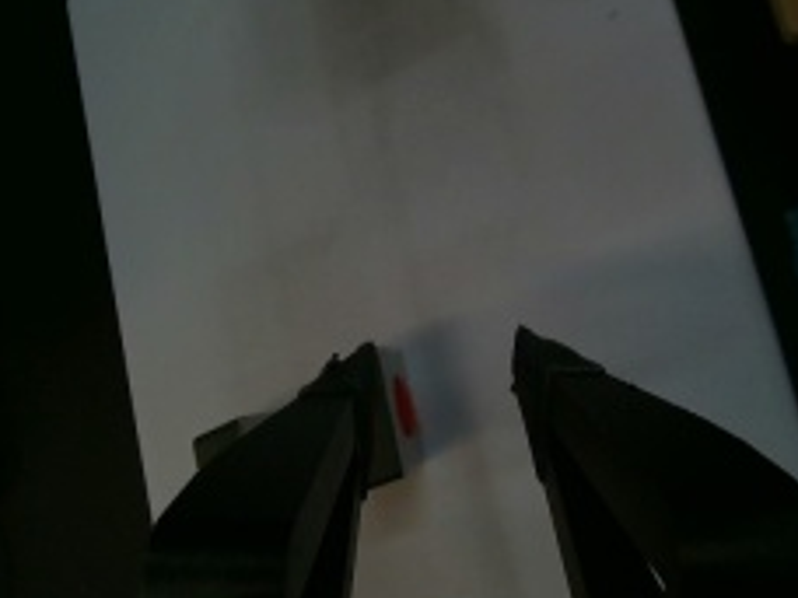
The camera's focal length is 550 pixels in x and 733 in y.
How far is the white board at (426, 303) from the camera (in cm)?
23.1
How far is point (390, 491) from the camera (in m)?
0.23
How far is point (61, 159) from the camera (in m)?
0.28
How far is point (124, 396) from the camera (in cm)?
25.8
